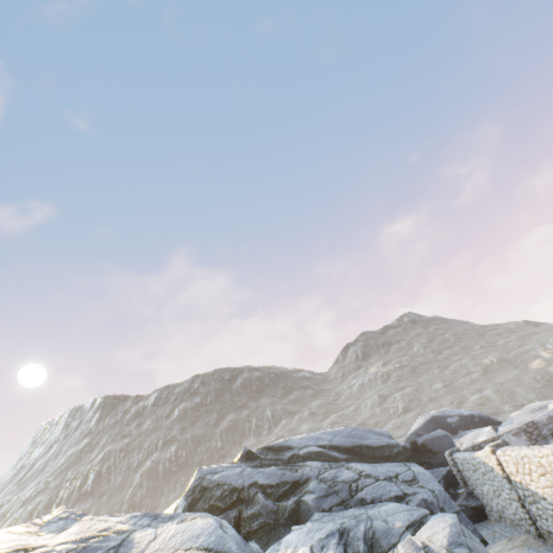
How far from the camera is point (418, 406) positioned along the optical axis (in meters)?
63.6

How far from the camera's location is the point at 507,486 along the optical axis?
12185mm

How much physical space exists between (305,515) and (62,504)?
83939 mm

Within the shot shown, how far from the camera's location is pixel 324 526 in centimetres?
1137

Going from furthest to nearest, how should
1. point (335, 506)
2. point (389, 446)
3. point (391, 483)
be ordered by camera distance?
point (389, 446) > point (391, 483) > point (335, 506)

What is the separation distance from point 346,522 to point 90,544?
24.9 feet

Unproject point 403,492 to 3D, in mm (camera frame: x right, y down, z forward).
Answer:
(5286, 9015, 14437)

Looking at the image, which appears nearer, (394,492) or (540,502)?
(540,502)

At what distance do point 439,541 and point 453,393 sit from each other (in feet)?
207

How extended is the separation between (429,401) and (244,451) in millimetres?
54044

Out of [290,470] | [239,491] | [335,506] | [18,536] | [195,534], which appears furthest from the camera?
[290,470]

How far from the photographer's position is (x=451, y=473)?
18.1 metres

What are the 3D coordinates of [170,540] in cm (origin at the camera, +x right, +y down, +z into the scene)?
(-299, 759, 1033)

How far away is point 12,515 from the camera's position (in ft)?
258

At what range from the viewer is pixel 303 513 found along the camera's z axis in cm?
1469

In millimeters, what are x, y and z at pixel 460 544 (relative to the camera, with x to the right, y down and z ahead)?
(4438, 6460, 8147)

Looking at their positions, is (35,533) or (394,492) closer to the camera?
(35,533)

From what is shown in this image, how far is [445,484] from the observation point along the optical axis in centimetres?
1762

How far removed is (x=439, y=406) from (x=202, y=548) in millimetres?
59951

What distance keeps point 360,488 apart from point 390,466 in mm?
2661

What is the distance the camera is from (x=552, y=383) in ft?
167

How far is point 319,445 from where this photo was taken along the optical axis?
20.2m
